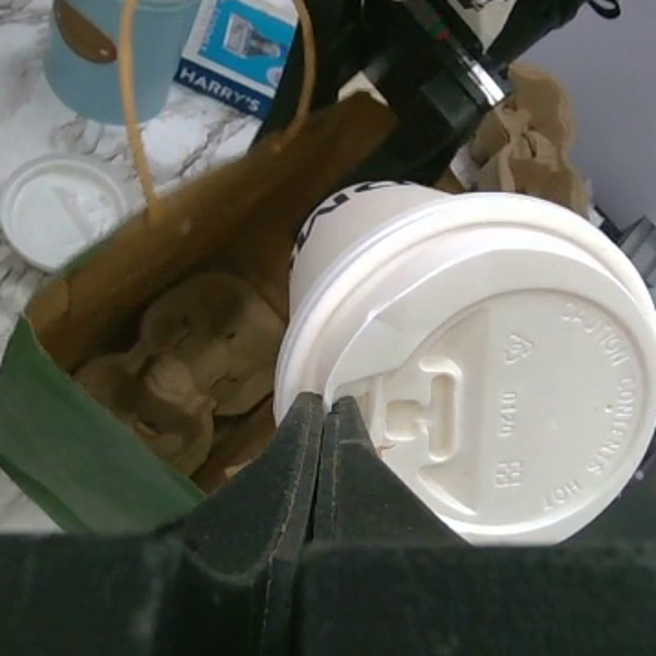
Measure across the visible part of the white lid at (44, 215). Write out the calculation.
True span: about 8.9 cm
Edges: (9, 242), (103, 171)
Span in pixels = sqrt((103 - 9)^2 + (242 - 171)^2) = 118 px
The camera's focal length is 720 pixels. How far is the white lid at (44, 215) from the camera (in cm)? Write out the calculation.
Depth = focal length * true span / span in pixels = 720 * 8.9 / 118 = 54.3 cm
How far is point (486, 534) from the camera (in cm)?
16.4
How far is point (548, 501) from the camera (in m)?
0.17
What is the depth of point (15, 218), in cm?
52.2
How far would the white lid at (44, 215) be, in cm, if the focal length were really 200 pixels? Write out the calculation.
Depth = focal length * true span / span in pixels = 200 * 8.9 / 118 = 15.1 cm
